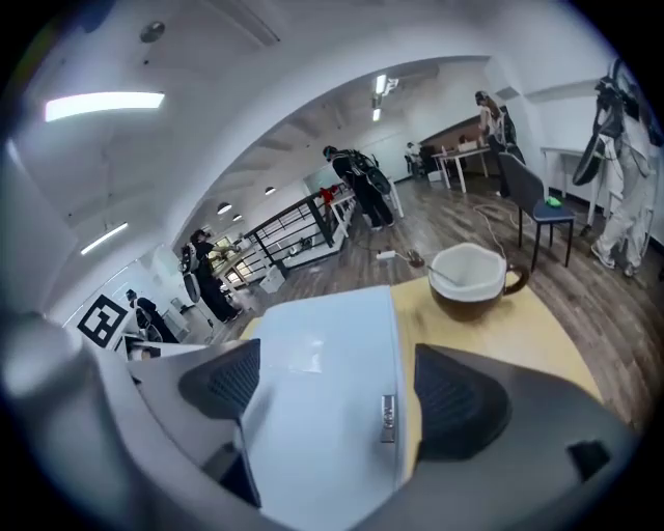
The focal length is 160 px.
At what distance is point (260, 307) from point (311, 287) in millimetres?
945

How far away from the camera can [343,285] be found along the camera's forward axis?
174.8 centimetres

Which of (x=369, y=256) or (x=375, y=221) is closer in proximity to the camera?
(x=369, y=256)

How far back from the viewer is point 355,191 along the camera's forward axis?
8.038ft

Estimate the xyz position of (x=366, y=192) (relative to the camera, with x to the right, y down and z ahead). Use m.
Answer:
(0.537, -1.216, 2.395)

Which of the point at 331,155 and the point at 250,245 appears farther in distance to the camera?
the point at 250,245

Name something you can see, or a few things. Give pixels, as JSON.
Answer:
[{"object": "pouch", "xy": [322, 363]}, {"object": "cup", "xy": [472, 273]}]

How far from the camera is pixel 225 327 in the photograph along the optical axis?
7.464 feet

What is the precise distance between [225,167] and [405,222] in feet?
10.839

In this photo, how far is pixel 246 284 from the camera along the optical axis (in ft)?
11.839

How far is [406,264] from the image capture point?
60.90 inches

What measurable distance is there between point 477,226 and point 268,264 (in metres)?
3.533

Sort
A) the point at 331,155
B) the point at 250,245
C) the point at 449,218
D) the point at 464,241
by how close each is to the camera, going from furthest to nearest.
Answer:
the point at 250,245 > the point at 331,155 > the point at 449,218 > the point at 464,241

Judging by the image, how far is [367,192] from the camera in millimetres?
2397

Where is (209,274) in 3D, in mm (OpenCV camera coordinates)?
(-2031, 130, 2144)

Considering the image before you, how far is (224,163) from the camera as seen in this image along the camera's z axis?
2114mm

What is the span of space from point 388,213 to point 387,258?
113.9 centimetres

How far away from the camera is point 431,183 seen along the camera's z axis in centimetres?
420.3
